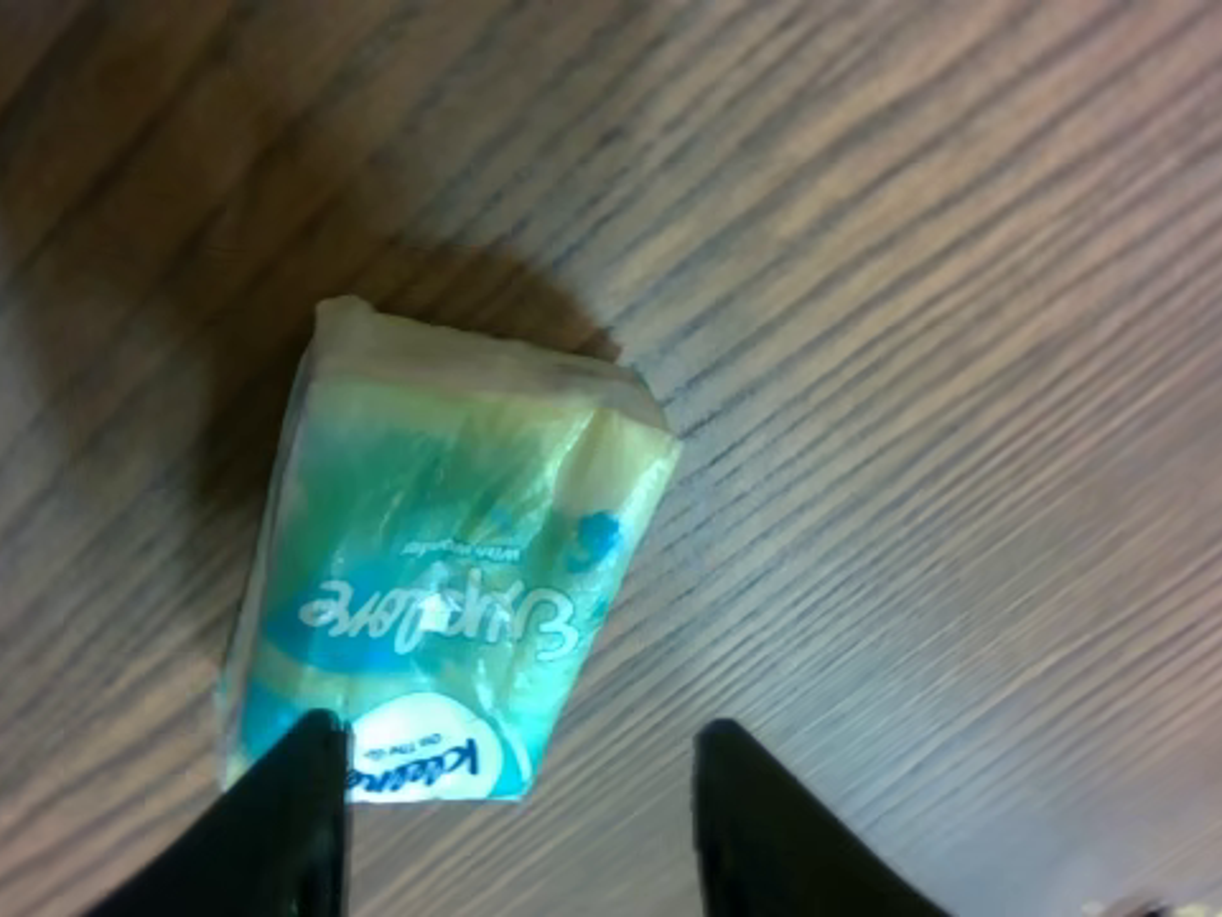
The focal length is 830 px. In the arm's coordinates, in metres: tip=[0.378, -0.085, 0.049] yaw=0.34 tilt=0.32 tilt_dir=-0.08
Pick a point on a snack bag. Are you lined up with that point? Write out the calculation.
Snack bag: at (477, 459)
Going straight down, the gripper lands at: (492, 613)
Gap right in the image ≈ -0.001 m
Gap up in the image ≈ 0.025 m
Image right, in the arm's axes = (cos(yaw), sin(yaw)) = (cos(0.34), sin(0.34)) = (0.943, 0.333)
Image up, in the arm's axes = (-sin(yaw), cos(yaw)) = (-0.333, 0.943)
Move = gap right · image right + gap up · image up = -0.001 · (0.943, 0.333) + 0.025 · (-0.333, 0.943) = (-0.009, 0.023) m
Target = tip + move = (0.378, -0.085) + (-0.009, 0.023) = (0.369, -0.062) m
Distance to move = √((-0.009)² + 0.023²) = 0.025 m
Lined up (within 0.02 m)? 0.025 ≥ 0.02, so no
